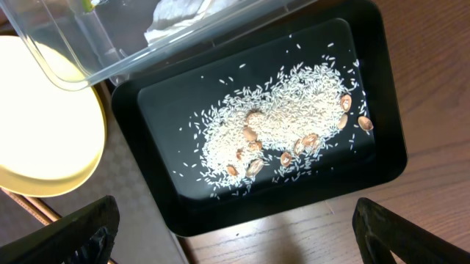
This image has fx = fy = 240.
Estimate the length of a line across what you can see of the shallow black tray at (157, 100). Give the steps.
True size ≈ 27.8 cm
Opposite edges: (133, 153), (392, 80)
Size in the image = √((392 - 133)² + (153 - 80)²) = 269 px
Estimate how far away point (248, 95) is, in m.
0.271
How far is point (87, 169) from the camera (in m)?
0.295
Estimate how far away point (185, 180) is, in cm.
30.2
